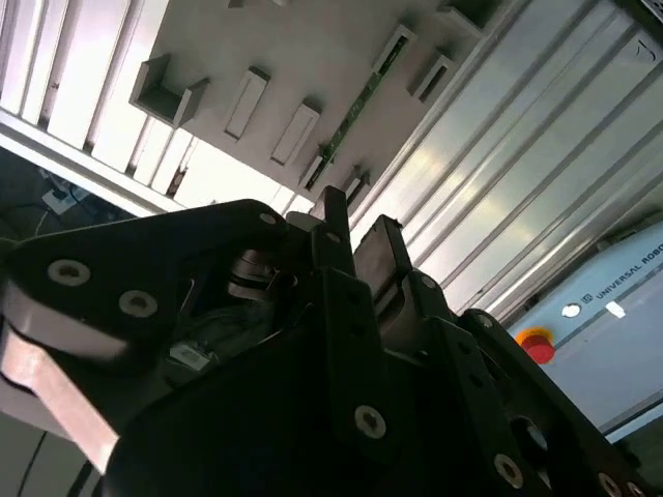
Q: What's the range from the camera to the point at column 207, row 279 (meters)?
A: 0.10 meters.
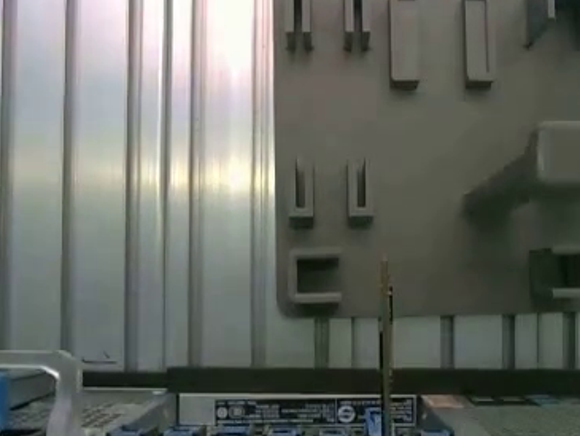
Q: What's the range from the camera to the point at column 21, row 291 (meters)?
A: 0.40 meters.
